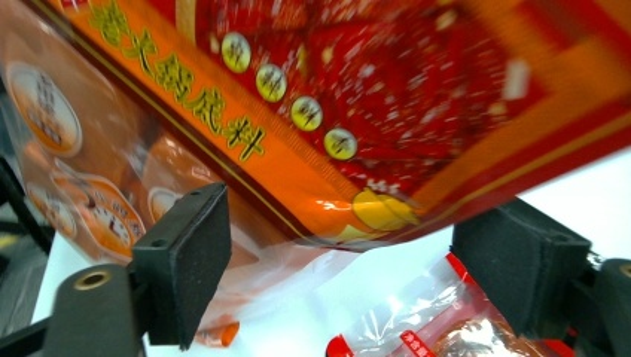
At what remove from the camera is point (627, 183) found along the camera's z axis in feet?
0.742

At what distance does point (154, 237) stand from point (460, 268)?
177 millimetres

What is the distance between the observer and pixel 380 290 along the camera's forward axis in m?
0.202

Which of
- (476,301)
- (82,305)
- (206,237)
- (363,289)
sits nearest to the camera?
(82,305)

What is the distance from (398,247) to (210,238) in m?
0.166

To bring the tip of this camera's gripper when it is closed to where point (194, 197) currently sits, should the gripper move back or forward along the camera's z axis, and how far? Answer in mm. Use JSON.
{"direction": "back", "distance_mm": 26}

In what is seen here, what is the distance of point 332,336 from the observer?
18.8 cm

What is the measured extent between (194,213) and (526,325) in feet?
0.263

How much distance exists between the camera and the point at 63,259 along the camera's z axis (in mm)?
271

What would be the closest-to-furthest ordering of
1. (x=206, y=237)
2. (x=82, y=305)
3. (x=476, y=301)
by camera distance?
1. (x=82, y=305)
2. (x=206, y=237)
3. (x=476, y=301)

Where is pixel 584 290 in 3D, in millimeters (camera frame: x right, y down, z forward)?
(54, 23, 65)

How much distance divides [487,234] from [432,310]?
123 millimetres

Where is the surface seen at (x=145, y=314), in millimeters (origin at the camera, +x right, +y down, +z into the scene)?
(-33, 26, 62)

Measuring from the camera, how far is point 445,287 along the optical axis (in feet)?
0.642

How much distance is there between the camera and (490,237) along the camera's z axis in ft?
0.270

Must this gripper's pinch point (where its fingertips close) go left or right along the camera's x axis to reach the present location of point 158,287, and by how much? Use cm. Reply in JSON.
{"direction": "left", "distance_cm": 4.0}

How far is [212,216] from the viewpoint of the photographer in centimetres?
8.3

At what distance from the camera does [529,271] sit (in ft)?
0.232

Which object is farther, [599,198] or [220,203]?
[599,198]

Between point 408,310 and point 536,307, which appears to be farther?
point 408,310

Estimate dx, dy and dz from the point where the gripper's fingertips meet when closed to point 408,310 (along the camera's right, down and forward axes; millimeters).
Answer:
(46, 71, 78)

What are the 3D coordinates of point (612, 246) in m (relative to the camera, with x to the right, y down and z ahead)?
(0.182, 0.041, 0.196)

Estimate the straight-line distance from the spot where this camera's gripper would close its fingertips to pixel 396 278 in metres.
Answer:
0.117

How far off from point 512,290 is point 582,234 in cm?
18.0

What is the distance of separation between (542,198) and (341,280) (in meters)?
0.155

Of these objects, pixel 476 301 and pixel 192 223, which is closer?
pixel 192 223

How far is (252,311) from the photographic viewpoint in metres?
0.205
